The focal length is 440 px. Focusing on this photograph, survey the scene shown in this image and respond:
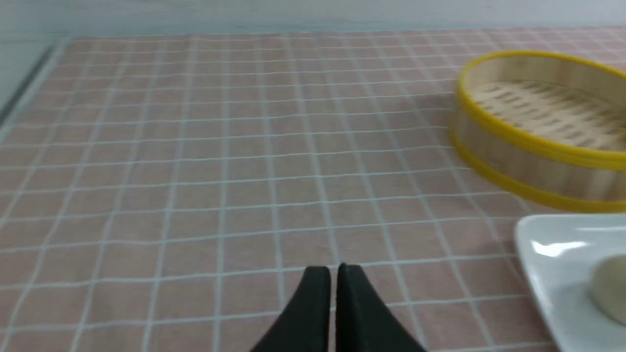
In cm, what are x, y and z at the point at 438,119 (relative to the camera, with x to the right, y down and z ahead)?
(15.3, -7.9, 55.5)

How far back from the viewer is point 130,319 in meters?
0.317

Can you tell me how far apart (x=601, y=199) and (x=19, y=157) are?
578 millimetres

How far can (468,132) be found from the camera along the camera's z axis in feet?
1.473

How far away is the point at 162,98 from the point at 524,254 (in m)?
0.452

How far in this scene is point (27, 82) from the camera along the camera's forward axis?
58.8cm

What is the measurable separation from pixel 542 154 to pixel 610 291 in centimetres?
13.6

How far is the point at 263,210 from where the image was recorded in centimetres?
41.2

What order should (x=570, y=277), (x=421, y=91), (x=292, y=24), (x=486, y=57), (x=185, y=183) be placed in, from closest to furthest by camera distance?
1. (x=570, y=277)
2. (x=185, y=183)
3. (x=486, y=57)
4. (x=421, y=91)
5. (x=292, y=24)

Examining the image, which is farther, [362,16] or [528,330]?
[362,16]

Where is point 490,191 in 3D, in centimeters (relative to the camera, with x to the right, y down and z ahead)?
(17.6, 1.0, 44.7)

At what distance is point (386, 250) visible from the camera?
38.0 cm

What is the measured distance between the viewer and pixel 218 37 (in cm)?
72.9

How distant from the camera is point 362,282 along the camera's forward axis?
0.335 feet

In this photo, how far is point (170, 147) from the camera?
485 mm

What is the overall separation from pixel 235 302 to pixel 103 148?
256mm

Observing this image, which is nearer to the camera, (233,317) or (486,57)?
(233,317)

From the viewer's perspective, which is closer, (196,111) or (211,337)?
(211,337)

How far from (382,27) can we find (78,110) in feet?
1.659

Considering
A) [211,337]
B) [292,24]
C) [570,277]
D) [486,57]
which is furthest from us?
[292,24]

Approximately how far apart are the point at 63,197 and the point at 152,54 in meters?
0.327

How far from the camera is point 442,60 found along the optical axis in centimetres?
69.3

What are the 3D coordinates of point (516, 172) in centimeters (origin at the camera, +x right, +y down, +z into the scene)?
(19.3, -0.9, 42.8)
